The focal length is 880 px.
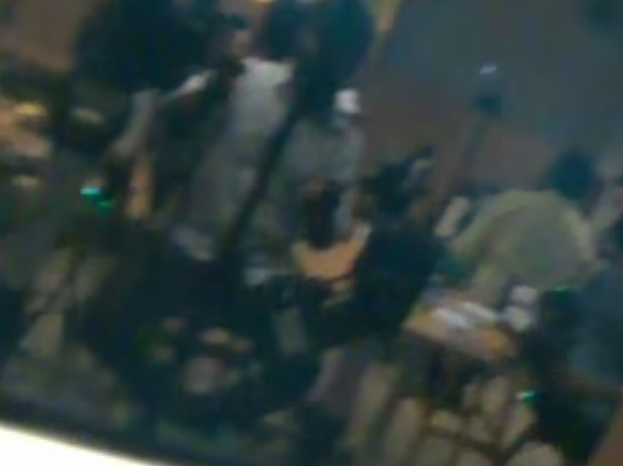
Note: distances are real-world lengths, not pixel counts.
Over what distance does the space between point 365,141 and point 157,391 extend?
199 mm

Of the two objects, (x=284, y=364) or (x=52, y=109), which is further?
(x=284, y=364)

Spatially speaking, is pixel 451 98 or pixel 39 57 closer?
pixel 39 57

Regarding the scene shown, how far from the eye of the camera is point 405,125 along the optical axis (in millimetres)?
570

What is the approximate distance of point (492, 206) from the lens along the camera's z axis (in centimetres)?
58.7

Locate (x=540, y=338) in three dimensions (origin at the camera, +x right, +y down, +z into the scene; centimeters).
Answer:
(16.2, 7.5, 60.6)

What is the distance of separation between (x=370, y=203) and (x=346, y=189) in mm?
18

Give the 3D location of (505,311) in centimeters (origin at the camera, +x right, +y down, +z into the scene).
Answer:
(13.4, 5.4, 59.9)

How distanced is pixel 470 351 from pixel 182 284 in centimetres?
19.4

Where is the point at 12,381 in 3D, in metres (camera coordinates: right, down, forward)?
(-0.163, 0.084, 0.549)

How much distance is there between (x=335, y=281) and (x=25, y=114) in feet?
0.654

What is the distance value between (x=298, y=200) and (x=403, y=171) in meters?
0.070

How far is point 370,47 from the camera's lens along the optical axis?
559 mm

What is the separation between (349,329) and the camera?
583mm

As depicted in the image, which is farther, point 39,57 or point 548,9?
point 548,9

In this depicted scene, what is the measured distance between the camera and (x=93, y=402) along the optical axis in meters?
0.561

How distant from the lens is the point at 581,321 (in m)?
0.609

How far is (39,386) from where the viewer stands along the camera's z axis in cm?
55.3

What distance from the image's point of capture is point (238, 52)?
54.8 cm

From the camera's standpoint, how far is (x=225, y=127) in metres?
0.553

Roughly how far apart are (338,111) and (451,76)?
7.8 cm
